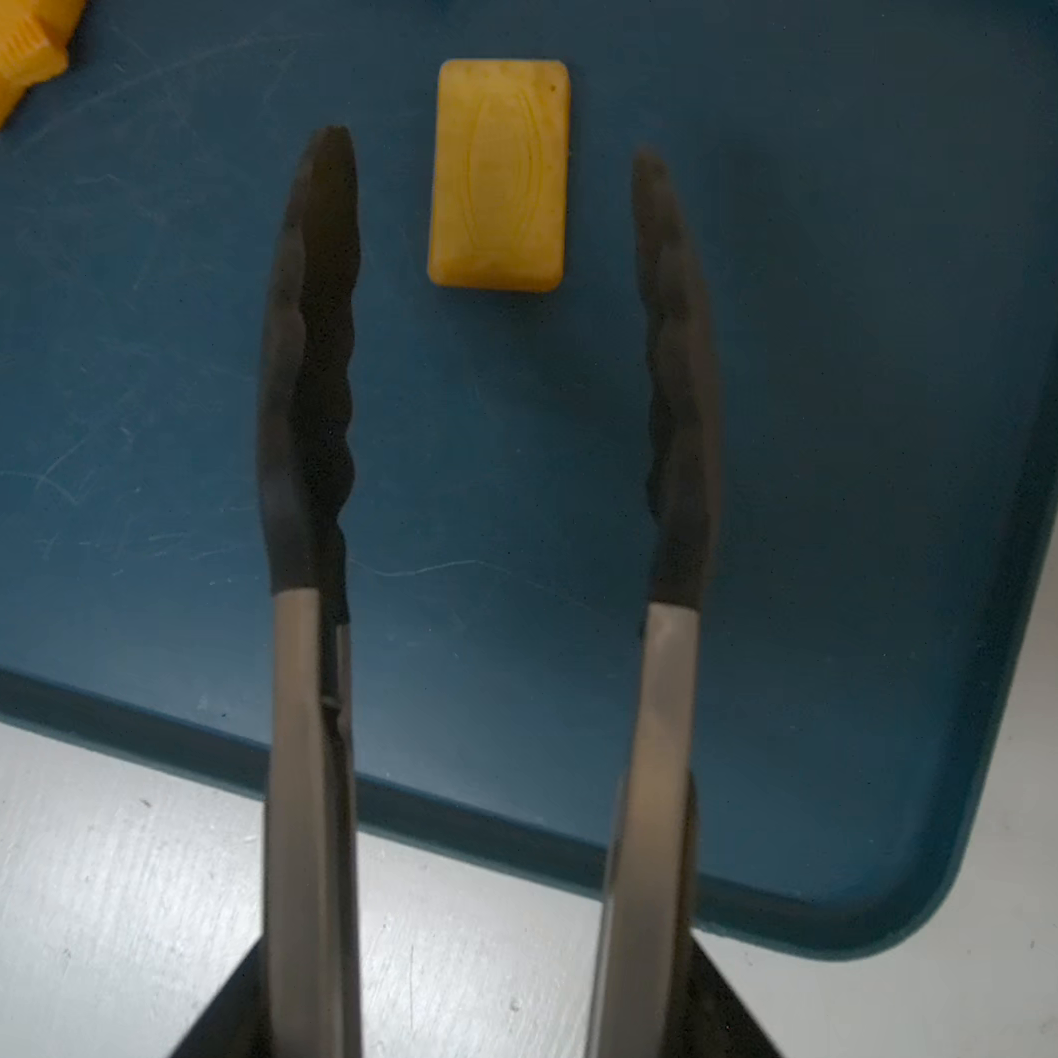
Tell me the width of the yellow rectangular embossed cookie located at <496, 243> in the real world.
~3.6 cm

